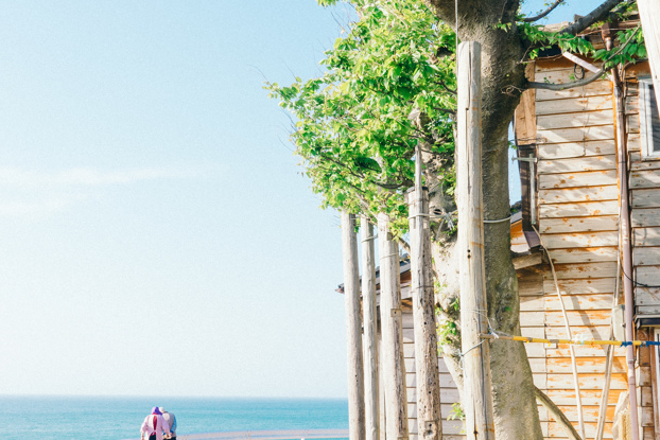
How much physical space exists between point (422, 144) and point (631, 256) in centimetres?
335

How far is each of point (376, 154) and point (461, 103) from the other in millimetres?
2360

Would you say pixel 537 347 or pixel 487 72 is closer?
pixel 487 72

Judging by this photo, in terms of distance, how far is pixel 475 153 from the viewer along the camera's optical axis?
6.29 meters

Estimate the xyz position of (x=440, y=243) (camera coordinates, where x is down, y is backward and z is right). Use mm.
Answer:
(312, -8613, 1410)

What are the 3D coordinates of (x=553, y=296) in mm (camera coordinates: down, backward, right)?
(1187, -10346, 3395)

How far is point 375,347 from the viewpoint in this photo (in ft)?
32.0

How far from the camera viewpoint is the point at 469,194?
6188 mm

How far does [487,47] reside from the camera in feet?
25.6

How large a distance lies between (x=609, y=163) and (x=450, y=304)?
3.82 metres

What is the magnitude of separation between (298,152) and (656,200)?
5.01 metres

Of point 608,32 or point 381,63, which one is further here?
point 608,32

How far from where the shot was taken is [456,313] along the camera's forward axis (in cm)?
818

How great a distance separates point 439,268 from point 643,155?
11.7 ft

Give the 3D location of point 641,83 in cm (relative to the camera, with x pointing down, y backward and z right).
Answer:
(-196, -1012, 448)

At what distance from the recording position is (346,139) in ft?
30.0

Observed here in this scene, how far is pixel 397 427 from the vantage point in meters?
8.17

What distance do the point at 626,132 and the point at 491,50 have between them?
3.23 meters

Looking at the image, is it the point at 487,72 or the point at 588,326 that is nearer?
the point at 487,72

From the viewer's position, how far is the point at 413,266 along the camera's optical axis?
7463 millimetres

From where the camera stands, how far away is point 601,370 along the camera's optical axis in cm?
998
